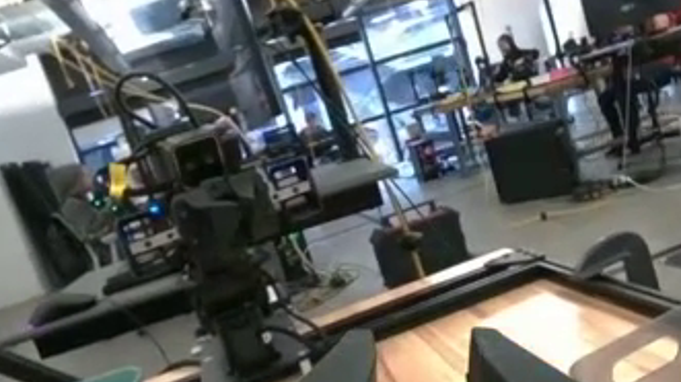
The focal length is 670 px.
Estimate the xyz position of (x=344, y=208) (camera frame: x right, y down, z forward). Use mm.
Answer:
(8, 32, 1184)

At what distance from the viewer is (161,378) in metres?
0.848

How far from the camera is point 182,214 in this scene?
0.577 meters

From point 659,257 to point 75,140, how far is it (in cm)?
447.9

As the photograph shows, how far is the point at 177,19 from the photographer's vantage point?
5.428 meters

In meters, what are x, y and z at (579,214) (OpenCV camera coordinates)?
(1.469, 0.147, 4.052)

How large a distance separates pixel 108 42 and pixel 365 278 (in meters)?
2.702

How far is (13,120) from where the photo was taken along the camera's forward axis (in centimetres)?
551.3

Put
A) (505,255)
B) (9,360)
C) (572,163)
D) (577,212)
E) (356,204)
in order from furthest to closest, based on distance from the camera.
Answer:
(572,163) > (577,212) > (356,204) > (505,255) > (9,360)

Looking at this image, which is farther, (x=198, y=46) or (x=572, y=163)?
(x=198, y=46)

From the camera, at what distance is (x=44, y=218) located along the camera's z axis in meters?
5.508

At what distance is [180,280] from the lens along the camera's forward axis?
1.191m

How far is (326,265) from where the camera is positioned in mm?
4004

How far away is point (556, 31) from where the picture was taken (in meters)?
5.420

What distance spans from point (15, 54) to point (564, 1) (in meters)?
4.448

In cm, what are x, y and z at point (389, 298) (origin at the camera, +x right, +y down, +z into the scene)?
(6.5, 14.2, 86.4)

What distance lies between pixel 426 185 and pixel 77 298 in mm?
4682

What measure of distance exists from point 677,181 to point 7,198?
16.405ft

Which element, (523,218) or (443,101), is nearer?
(523,218)

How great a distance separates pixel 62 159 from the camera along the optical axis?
5594mm

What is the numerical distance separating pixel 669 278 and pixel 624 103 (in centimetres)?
226.3

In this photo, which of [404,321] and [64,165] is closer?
[404,321]

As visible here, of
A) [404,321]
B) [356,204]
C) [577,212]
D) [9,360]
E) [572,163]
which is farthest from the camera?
[572,163]
